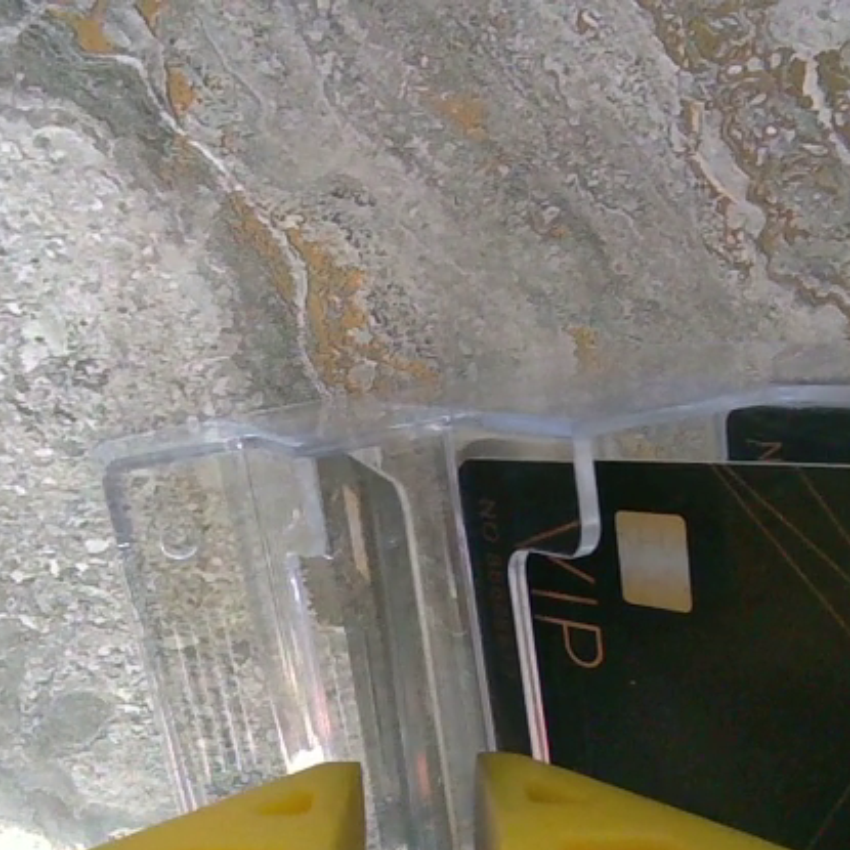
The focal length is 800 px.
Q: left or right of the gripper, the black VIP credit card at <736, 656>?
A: Right
